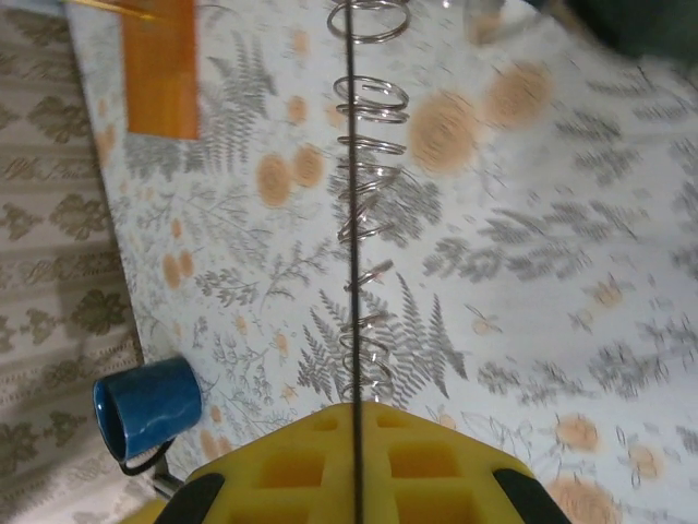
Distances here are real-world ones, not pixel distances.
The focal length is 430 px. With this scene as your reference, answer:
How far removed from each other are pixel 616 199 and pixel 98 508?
0.720 meters

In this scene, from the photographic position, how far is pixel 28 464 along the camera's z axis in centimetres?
54.0

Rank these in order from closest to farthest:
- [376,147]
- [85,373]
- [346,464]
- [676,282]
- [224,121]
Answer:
[346,464], [676,282], [376,147], [224,121], [85,373]

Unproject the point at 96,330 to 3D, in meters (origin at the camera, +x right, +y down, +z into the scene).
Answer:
(-0.371, 0.099, 0.612)

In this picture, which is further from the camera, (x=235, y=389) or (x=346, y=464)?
(x=235, y=389)

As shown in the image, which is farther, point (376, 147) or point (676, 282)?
point (376, 147)

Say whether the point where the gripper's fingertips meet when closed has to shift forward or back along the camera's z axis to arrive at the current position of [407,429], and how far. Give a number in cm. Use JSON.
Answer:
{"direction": "back", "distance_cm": 1.7}

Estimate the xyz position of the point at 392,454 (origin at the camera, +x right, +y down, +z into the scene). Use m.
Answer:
(0.007, 0.032, 0.070)

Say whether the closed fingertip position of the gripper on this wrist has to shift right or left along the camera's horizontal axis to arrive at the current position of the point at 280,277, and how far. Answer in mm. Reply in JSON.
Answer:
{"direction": "left", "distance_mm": 58}

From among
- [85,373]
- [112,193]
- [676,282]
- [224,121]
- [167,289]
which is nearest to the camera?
[676,282]

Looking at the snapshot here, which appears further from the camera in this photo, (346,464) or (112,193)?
(112,193)

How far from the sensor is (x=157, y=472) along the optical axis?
2.106 feet

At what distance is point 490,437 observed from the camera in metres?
0.234

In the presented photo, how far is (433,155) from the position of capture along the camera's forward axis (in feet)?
0.754

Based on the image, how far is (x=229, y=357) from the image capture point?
16.39 inches

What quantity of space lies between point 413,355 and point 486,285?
6.8 centimetres

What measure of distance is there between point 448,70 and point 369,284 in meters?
0.133

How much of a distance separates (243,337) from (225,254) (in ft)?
0.256

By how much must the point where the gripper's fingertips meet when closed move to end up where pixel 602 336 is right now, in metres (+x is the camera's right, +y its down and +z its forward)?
(0.110, -0.002, 0.094)

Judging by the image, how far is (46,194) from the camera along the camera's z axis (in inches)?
23.15

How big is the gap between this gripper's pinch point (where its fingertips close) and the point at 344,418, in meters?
0.013

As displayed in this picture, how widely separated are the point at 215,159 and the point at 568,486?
1.136 feet

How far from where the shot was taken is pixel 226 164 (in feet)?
1.198

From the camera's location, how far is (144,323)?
0.555 m

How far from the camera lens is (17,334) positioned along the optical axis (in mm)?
548

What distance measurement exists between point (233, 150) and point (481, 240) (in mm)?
229

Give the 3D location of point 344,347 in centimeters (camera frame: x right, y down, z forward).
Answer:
(-0.6, 6.1, 30.3)
